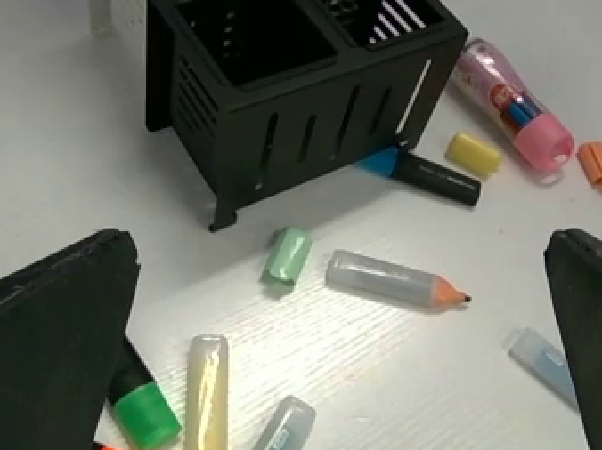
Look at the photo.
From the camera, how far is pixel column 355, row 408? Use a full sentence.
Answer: Pixel column 355, row 408 has a depth from the camera of 45 cm.
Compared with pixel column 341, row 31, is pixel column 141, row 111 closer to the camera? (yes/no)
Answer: no
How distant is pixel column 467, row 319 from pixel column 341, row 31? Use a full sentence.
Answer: Between pixel column 341, row 31 and pixel column 467, row 319, the distance is 22 cm.
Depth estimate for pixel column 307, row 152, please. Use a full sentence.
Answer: From the lens, pixel column 307, row 152 is about 47 cm away.
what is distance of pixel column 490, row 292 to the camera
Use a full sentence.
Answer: The camera's distance to pixel column 490, row 292 comes out to 51 cm.
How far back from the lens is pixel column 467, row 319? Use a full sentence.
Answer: The distance from the camera to pixel column 467, row 319 is 49 cm.
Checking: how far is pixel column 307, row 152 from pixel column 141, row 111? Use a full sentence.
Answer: Pixel column 141, row 111 lies at a distance from pixel column 307, row 152 of about 15 cm.
